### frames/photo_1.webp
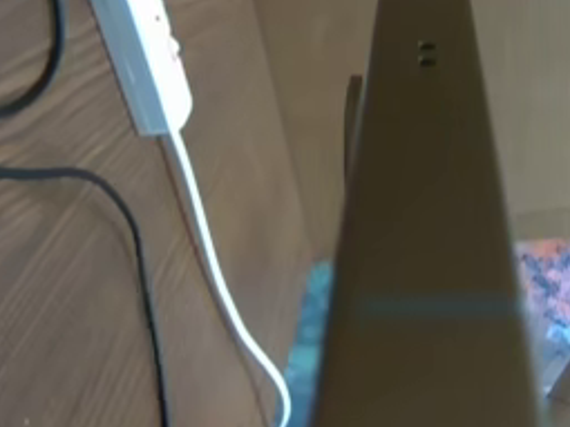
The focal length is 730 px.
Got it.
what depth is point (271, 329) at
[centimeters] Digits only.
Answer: 78.1
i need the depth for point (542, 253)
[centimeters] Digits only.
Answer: 101.1
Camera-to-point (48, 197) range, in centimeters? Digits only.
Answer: 41.8
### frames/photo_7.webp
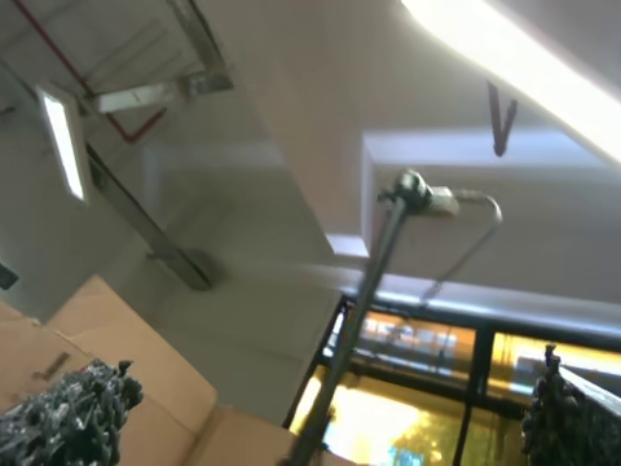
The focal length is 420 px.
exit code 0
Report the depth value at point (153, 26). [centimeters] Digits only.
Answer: 329.2
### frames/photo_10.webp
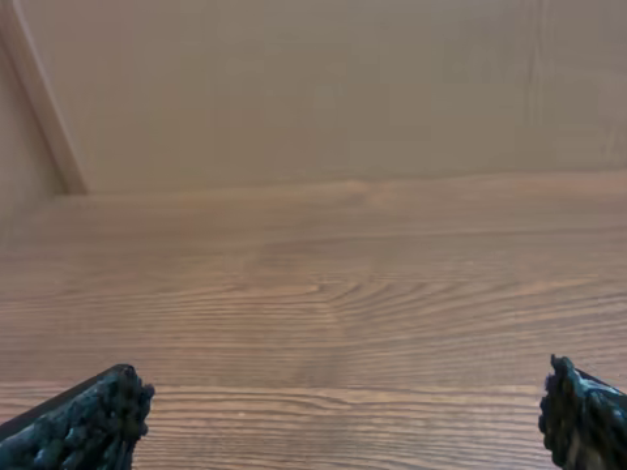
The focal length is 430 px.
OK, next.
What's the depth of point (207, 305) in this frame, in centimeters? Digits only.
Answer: 41.4
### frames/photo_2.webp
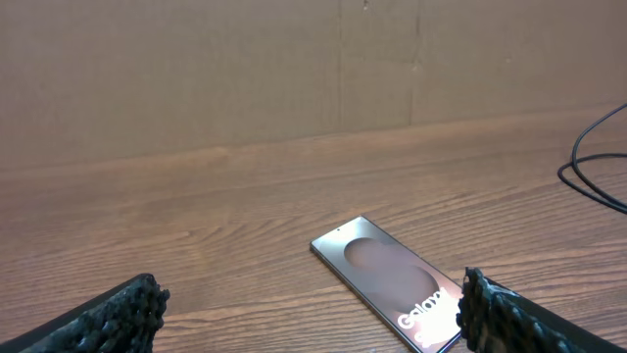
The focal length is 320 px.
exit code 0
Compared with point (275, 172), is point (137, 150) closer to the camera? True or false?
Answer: false
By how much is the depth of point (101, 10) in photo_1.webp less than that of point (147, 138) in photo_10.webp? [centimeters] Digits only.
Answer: 15.6
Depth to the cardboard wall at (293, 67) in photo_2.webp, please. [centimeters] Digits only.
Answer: 57.0
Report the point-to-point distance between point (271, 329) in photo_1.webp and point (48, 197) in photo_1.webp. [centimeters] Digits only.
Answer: 40.1
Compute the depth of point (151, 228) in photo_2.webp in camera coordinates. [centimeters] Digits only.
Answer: 40.2
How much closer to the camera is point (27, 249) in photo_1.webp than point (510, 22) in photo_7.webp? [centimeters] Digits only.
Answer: 77.5
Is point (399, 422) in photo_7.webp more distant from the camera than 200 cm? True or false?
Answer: true
